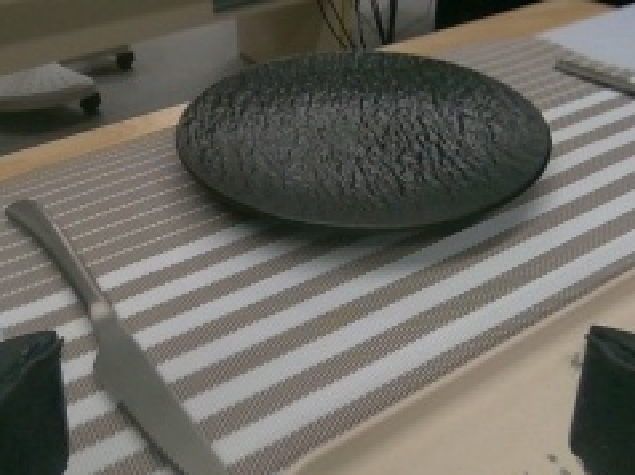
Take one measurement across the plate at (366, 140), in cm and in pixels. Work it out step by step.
Actual size ≈ 20.0 cm
Edge pixels: (177, 140), (548, 140)
Size in pixels = 548 - 177 = 371 px
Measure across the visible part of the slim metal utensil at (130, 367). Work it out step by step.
Actual size ≈ 2.0 cm
Edge pixels: (105, 386), (146, 357)
Size in pixels = √((146 - 105)² + (386 - 357)²) = 50 px
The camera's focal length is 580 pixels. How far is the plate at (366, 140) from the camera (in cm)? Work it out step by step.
Depth = focal length × actual size / size in pixels = 580 × 20.0 / 371 = 31.3 cm
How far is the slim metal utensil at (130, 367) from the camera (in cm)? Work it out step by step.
Depth = focal length × actual size / size in pixels = 580 × 2.0 / 50 = 23.2 cm
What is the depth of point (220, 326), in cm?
25.0
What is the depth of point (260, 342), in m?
0.242
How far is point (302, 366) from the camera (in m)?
0.231
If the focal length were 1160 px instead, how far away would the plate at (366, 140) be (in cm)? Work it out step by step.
Depth = focal length × actual size / size in pixels = 1160 × 20.0 / 371 = 62.5 cm
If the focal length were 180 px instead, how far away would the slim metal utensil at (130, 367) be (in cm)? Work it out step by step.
Depth = focal length × actual size / size in pixels = 180 × 2.0 / 50 = 7.2 cm
